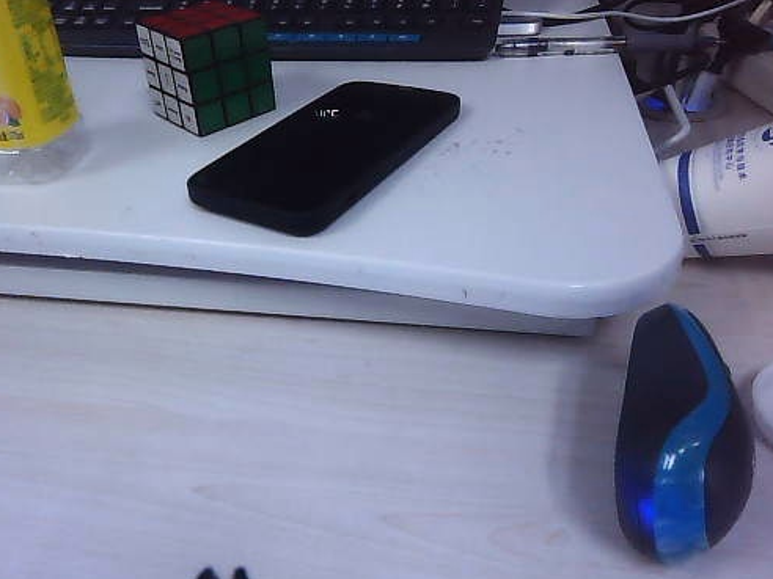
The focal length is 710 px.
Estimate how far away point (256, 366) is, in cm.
34.8
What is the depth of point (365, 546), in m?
0.262
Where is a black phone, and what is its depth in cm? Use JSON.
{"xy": [326, 152], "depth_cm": 37.4}
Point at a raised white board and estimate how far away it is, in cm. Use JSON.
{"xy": [536, 218], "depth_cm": 32.1}
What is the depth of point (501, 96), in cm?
43.5
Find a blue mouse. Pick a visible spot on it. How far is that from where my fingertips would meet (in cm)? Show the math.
Where the fingertips would meet: pixel (228, 573), depth ≈ 9.6 cm
Blue mouse: pixel (677, 432), depth ≈ 22.4 cm
Ahead = object depth - fingertip depth = 22.4 - 9.6 = 12.8 cm
Right of the fingertips ≈ 12.8 cm
Down from the fingertips ≈ 0.5 cm
Distance = √(ahead² + right² + down²) = √(12.8² + 12.8² + 0.5²) = 18.1 cm
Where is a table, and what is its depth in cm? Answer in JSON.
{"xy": [256, 455], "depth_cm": 30.2}
